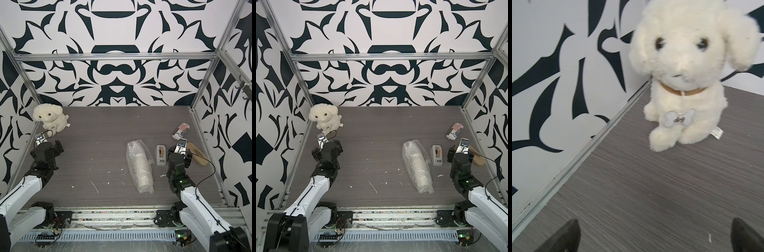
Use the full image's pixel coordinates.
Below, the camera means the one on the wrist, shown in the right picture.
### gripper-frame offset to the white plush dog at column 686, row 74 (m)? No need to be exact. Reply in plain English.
The fingertips need to go 0.05m right, 0.07m up and 0.15m forward.

